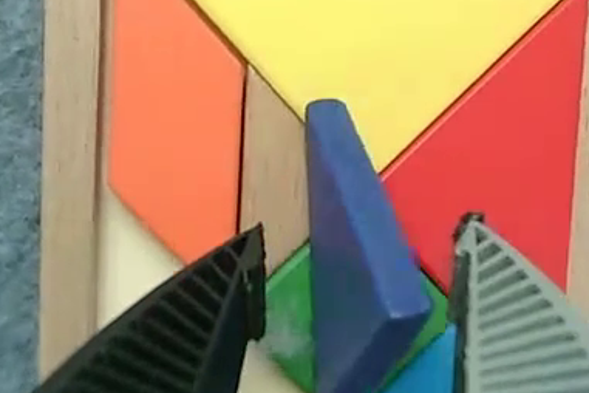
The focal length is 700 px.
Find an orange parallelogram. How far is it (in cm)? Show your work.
Position in the image: (173, 115)
Edge pixels: (106, 97), (243, 103)
Apparent size = √((243 − 106)² + (103 − 97)²) = 137 px
True size ≈ 2.6 cm
Distance from the camera = focal length × true size ÷ apparent size = 700 × 2.6 ÷ 137 = 13.3 cm
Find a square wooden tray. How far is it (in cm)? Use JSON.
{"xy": [74, 85], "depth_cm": 13.1}
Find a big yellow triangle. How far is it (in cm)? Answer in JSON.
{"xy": [374, 23], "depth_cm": 14.1}
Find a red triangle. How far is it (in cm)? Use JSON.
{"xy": [507, 153], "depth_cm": 14.8}
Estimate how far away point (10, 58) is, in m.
0.136
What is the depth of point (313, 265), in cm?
13.9
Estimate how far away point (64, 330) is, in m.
0.135
